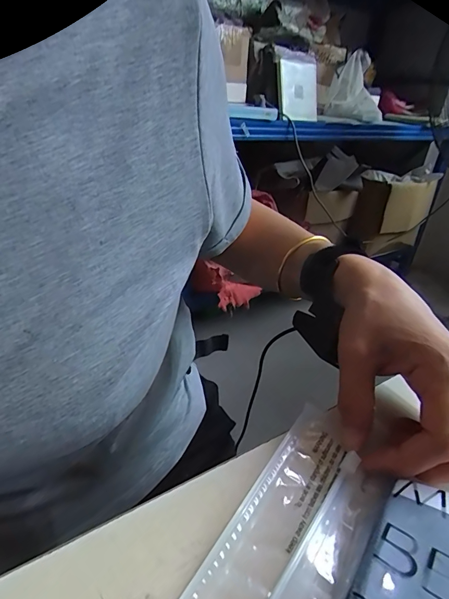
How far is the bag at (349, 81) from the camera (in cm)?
132.3
